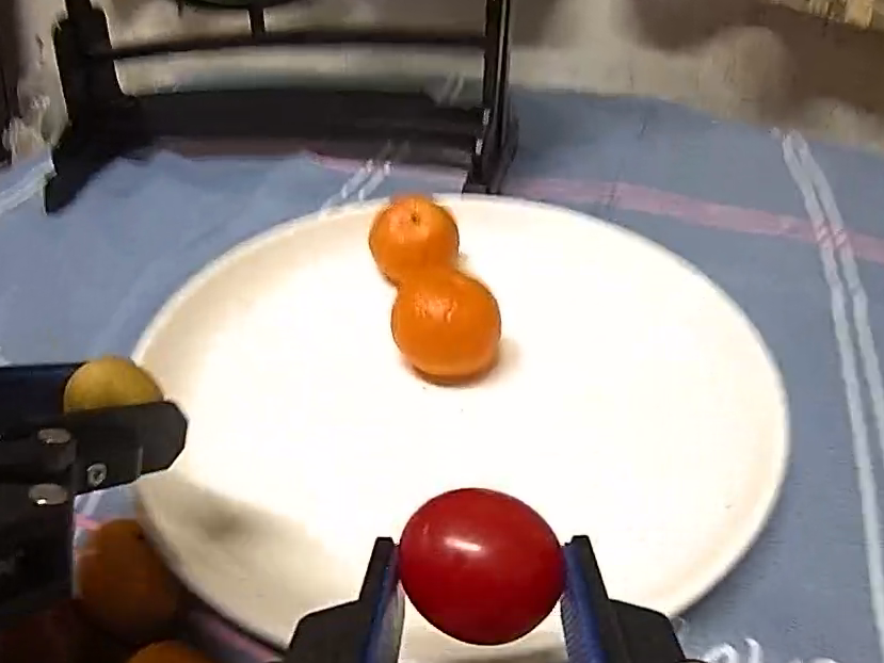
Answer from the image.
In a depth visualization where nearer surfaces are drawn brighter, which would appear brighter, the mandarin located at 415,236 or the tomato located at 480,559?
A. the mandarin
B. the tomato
B. the tomato

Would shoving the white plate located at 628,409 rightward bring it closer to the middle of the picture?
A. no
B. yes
A. no

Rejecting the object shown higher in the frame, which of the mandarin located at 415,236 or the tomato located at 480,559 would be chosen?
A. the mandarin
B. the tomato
B. the tomato

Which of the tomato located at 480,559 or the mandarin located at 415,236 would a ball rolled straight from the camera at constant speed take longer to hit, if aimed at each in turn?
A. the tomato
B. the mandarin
B. the mandarin

